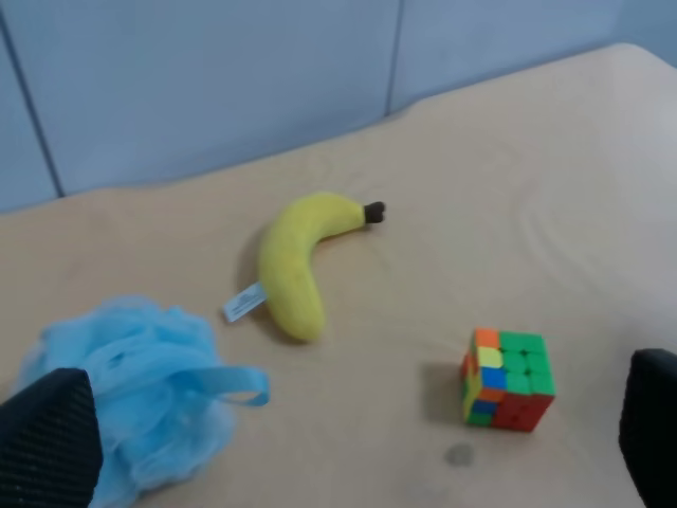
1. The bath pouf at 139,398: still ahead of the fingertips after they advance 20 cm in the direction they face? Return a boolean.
True
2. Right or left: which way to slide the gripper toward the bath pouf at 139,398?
Left.
